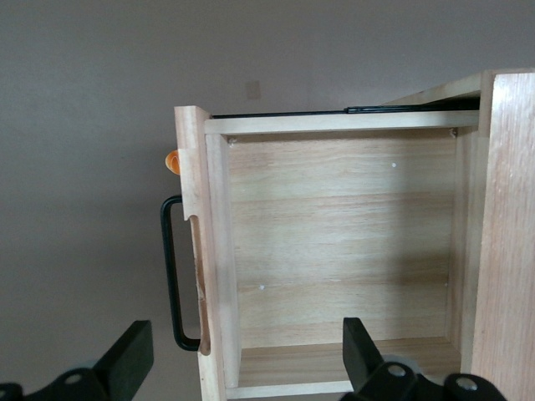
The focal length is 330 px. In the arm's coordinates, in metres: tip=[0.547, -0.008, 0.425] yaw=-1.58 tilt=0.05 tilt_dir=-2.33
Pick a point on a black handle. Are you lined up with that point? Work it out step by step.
Black handle: at (190, 344)
Where the gripper would land: (252, 214)
Error right in the picture ≈ -0.067 m
Error up in the picture ≈ -0.127 m
Picture right, in the arm's axes = (cos(yaw), sin(yaw)) = (cos(-1.58), sin(-1.58)) = (-0.009, -1.000)
Picture up, in the arm's axes = (-sin(yaw), cos(yaw)) = (1.000, -0.009)
Move = error right × picture right + error up × picture up = -0.067 × (-0.009, -1.000) + (-0.127) × (1.000, -0.009) = (-0.126, 0.068) m
Goal = tip + move = (0.547, -0.008) + (-0.126, 0.068) = (0.421, 0.060) m
Length of the move = √((-0.126)² + 0.068²) = 0.143 m
Lined up (within 0.02 m)? 0.143 ≥ 0.02, so no
